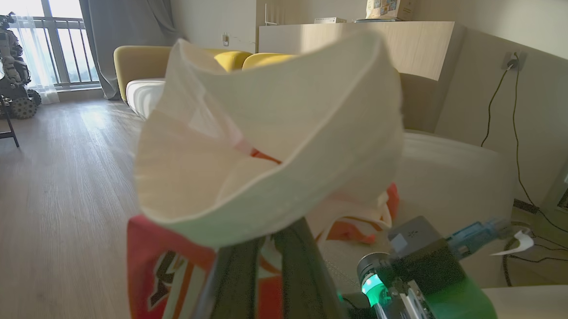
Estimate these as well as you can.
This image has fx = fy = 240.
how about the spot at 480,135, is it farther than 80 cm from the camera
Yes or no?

Yes

